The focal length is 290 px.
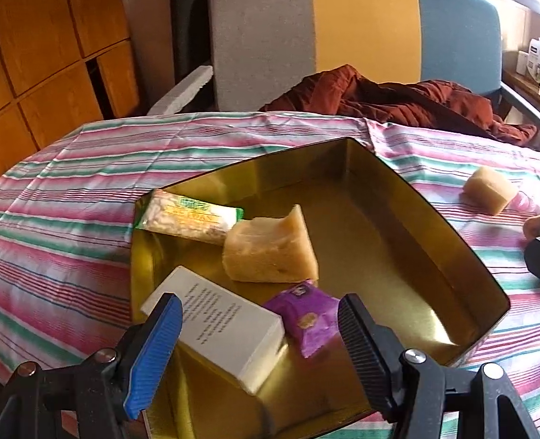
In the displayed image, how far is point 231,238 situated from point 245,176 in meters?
0.108

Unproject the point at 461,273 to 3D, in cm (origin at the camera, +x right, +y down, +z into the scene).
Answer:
(17.4, 4.9, 21.8)

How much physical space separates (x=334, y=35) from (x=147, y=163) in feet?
2.531

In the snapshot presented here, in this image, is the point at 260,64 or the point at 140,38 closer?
the point at 260,64

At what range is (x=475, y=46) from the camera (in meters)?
0.715

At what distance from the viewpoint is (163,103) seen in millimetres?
711

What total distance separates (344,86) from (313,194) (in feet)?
1.267

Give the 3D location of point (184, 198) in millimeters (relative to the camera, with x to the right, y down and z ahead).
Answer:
(-91, -23, 300)

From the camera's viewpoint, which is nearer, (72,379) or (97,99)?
(72,379)

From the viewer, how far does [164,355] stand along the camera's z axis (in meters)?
0.092

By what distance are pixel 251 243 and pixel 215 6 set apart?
100.3 cm

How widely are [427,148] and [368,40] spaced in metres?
0.625

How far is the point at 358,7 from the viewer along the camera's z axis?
0.753 m

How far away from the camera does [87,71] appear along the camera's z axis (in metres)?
0.871

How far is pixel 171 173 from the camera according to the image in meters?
0.418

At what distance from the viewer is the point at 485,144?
431 millimetres

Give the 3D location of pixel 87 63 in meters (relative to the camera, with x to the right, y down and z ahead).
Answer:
(-0.725, -0.629, 0.871)

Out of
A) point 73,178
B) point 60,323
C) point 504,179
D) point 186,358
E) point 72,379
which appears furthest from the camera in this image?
point 73,178

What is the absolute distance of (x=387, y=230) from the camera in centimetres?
29.8

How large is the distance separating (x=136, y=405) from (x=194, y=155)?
42.3 centimetres

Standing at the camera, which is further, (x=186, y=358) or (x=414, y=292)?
(x=414, y=292)

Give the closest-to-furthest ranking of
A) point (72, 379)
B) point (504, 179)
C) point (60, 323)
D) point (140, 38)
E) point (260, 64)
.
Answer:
point (72, 379), point (60, 323), point (504, 179), point (260, 64), point (140, 38)

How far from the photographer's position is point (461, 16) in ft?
2.216
